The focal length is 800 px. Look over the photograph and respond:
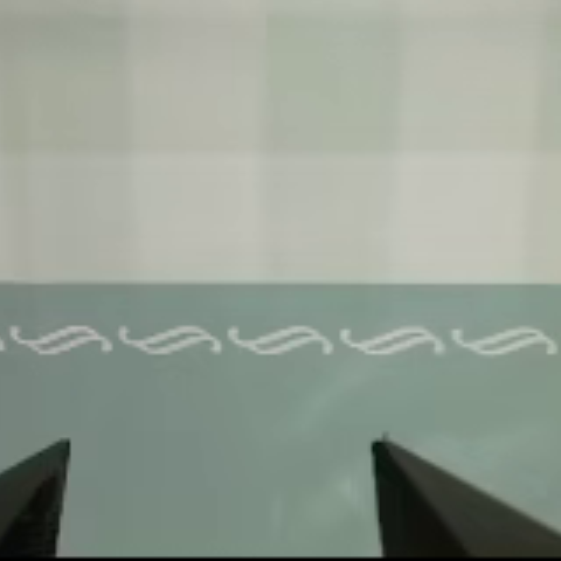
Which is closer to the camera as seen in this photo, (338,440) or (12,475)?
(12,475)

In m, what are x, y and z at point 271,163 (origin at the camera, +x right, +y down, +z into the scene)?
(-0.003, -0.037, 0.256)

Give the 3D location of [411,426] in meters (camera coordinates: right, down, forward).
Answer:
(0.045, 0.051, 0.282)

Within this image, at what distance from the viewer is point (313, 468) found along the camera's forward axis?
284 mm

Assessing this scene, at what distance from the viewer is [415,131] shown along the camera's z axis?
0.256 m

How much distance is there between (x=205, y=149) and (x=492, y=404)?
0.131m

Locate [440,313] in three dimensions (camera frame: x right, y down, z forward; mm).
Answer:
(53, 11, 272)

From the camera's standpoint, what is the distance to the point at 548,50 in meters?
0.253

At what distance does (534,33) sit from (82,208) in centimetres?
14.8

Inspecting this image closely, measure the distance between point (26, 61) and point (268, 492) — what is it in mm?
166

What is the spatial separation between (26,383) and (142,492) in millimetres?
57

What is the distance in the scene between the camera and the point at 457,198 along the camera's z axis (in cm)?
26.3

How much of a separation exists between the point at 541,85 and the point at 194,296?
12.6 cm

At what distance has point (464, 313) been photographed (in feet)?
0.896

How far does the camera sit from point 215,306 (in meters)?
0.267

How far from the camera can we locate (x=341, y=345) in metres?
0.273

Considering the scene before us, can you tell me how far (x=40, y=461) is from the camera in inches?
6.80

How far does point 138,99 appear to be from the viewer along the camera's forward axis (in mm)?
248

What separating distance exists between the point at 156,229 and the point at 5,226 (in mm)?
49

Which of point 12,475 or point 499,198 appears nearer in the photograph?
point 12,475
